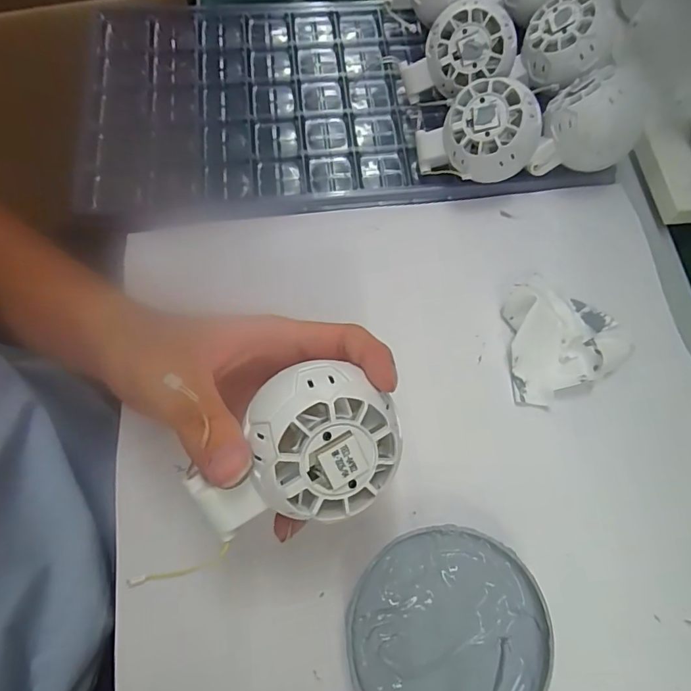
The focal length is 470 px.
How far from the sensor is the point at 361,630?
0.234 metres

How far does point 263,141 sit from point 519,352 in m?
0.243

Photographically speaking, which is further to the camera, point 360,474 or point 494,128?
point 494,128

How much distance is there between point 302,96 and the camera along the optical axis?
375mm

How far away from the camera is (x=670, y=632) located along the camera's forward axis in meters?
0.231

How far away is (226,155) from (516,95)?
20.5cm

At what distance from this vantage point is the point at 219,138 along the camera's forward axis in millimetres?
366

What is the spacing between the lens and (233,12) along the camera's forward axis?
0.404m

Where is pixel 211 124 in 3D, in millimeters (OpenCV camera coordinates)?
(-97, -164, 368)

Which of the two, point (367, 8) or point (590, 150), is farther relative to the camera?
point (367, 8)

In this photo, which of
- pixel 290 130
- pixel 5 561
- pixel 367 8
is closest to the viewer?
pixel 5 561

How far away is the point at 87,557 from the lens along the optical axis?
319 mm

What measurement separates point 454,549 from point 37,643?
25.8 centimetres

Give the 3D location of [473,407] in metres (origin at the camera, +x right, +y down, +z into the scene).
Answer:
(0.081, 0.039, 0.286)

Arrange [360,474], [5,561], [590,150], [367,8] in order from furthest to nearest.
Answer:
[367,8]
[590,150]
[5,561]
[360,474]

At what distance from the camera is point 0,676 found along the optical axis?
0.893 ft

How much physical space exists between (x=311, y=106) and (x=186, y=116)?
9.4 centimetres

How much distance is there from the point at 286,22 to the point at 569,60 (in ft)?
0.763

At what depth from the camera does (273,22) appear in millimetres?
404

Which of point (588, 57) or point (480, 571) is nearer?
point (480, 571)

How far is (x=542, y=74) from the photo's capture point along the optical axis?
33.6 centimetres

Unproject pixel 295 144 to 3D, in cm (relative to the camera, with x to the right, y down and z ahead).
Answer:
(-3.4, -14.8, 35.8)

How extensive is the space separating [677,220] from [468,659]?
12.26 inches
